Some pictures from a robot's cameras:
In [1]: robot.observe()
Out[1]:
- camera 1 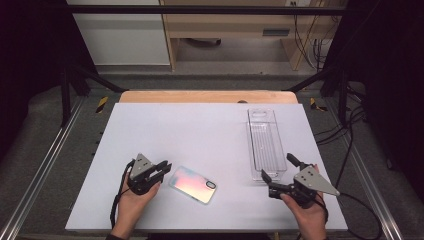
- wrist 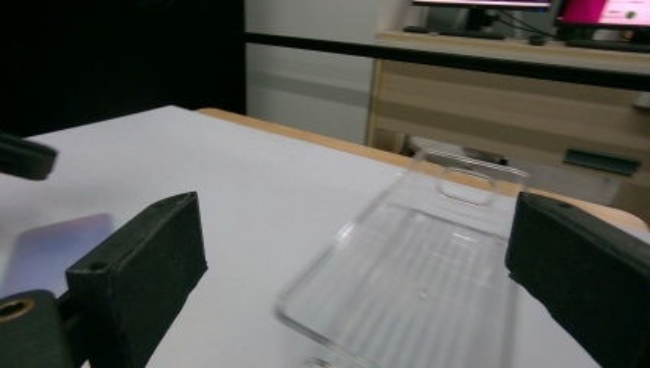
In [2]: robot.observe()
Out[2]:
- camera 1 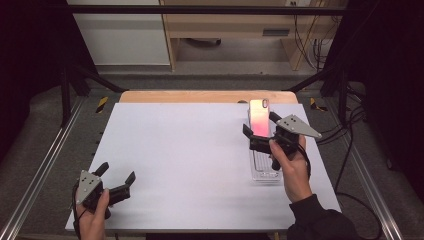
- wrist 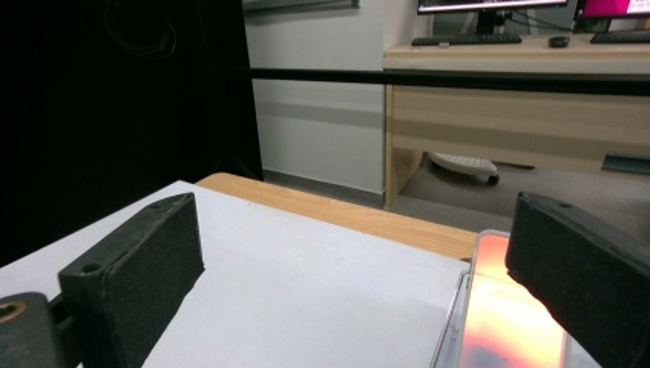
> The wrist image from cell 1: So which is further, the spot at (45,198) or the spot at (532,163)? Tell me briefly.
Probably the spot at (532,163).
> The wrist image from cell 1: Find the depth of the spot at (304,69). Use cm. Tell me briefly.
Its depth is about 167.8 cm.
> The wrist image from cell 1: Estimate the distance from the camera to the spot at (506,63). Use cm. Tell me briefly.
About 96.8 cm.
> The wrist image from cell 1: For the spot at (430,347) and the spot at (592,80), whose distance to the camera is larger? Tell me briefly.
The spot at (592,80), I'd say.
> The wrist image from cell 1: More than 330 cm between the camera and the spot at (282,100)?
No.
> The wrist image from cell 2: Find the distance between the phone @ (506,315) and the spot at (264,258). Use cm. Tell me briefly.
approx 28.5 cm
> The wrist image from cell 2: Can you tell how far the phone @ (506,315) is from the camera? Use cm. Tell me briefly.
Roughly 26.1 cm from the viewpoint.
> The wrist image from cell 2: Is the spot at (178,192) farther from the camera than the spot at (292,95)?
No.
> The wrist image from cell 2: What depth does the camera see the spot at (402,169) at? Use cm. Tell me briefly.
179.9 cm.
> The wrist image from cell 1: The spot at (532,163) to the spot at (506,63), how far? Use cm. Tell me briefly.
About 54.9 cm apart.
